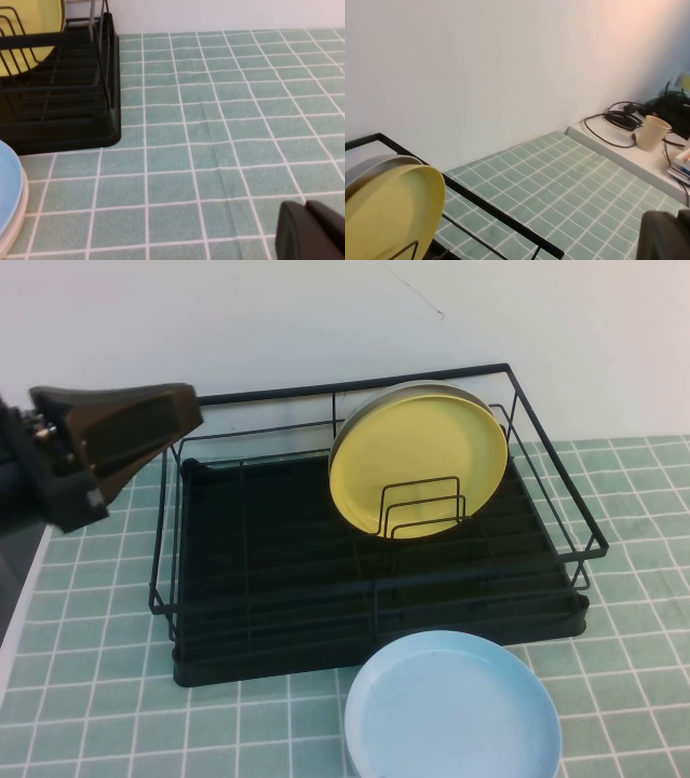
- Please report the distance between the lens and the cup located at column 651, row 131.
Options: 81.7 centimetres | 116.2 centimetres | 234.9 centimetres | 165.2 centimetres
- 116.2 centimetres
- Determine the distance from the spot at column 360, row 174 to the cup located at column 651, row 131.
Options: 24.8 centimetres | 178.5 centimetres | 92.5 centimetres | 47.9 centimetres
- 92.5 centimetres
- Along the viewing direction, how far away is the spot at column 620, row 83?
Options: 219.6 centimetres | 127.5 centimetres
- 127.5 centimetres
